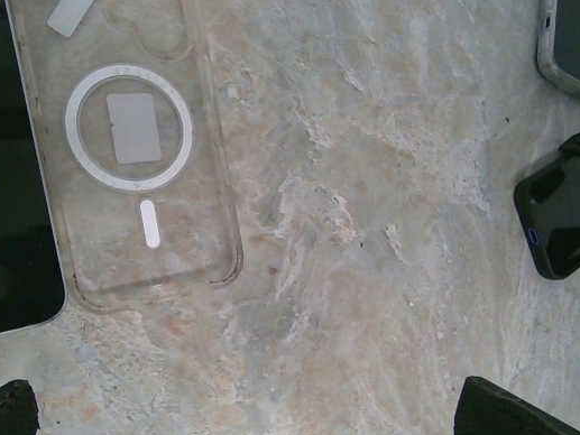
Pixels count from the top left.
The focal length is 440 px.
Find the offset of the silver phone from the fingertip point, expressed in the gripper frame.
Move the gripper 0.226 m to the right, 0.072 m up and 0.271 m forward.

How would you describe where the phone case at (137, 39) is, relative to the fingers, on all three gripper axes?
0.048 m to the left, 0.067 m up and 0.146 m forward to get there.

